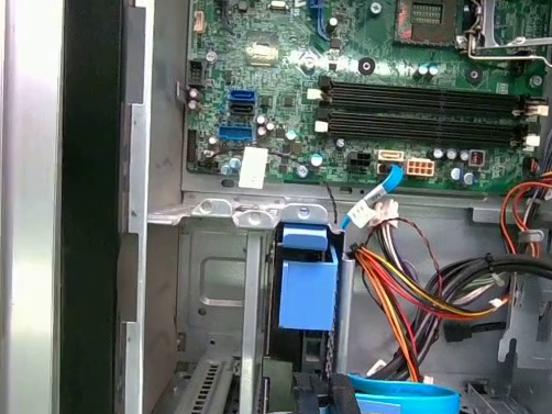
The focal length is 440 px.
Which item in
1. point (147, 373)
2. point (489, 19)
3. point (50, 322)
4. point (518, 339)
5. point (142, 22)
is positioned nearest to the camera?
point (142, 22)

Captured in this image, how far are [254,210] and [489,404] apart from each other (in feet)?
0.832

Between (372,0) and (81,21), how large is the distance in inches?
8.46

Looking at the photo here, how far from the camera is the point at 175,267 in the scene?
0.314 m

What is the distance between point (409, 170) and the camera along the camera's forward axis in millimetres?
296

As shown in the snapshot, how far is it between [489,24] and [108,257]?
11.10 inches

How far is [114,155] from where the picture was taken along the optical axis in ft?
0.490

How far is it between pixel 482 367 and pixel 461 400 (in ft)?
0.116

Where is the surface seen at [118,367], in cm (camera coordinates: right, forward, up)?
(-5.6, 15.5, -5.8)

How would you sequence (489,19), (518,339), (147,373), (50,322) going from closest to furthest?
(147,373) < (518,339) < (489,19) < (50,322)

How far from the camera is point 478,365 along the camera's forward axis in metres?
0.323

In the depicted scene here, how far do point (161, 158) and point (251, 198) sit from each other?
0.077 metres

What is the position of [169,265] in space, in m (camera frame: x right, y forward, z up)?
(-0.072, 0.299, -0.040)

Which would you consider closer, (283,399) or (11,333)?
(283,399)

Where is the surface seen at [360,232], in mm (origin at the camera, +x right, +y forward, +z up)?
(61, 313, -18)

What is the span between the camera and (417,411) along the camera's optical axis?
155mm

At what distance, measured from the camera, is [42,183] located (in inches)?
12.99

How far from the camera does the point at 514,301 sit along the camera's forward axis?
26.1 cm

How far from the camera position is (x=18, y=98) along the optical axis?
0.326 m

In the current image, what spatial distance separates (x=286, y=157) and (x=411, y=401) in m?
0.185

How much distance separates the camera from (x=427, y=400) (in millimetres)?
160

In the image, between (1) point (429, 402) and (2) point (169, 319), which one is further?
(2) point (169, 319)

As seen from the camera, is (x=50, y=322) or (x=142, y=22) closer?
(x=142, y=22)
